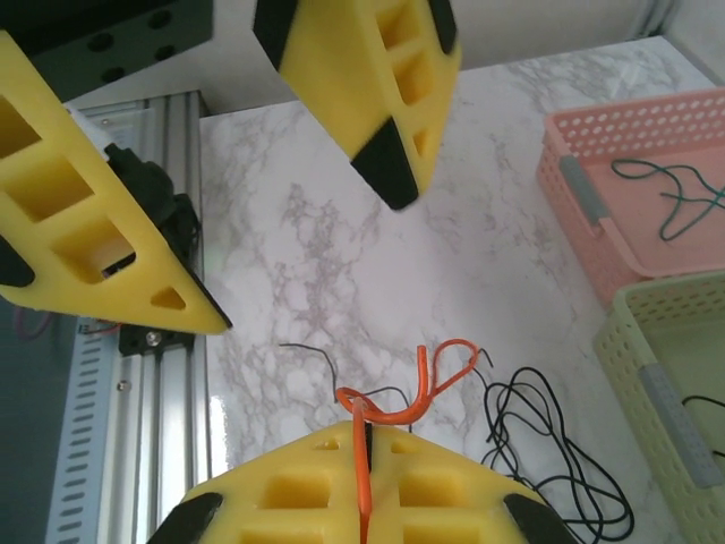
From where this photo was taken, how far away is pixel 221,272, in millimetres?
478 mm
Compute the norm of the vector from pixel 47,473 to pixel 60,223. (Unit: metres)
0.413 m
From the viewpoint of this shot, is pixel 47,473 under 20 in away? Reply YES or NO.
YES
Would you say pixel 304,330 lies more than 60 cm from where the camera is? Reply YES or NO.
NO
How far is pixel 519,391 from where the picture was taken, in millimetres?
392 mm
